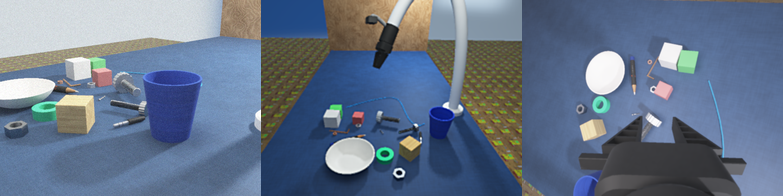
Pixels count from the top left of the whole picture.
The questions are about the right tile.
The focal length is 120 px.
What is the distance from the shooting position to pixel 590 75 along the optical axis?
440 millimetres

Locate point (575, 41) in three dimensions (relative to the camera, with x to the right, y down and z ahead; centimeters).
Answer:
(-32.9, -23.6, 52.0)

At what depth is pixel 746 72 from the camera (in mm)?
340

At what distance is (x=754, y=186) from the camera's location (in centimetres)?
29.4

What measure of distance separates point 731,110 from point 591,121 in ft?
1.33

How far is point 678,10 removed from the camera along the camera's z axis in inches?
16.57

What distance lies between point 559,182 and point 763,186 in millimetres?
624

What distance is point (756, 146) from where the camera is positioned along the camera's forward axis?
0.31 metres

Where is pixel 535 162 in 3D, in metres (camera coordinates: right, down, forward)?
(-0.473, 0.262, 0.471)

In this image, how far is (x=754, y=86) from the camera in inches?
13.00

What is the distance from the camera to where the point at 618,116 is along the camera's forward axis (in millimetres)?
413

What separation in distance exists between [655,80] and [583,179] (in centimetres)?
34.6

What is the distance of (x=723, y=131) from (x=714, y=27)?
0.30 m

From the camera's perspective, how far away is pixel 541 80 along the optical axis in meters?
0.54

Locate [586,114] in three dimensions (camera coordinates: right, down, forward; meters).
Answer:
(-0.249, 0.063, 0.447)

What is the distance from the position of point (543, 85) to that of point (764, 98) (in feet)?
2.61

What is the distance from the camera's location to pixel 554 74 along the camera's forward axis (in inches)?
20.55

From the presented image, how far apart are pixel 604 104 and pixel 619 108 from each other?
5.5 centimetres
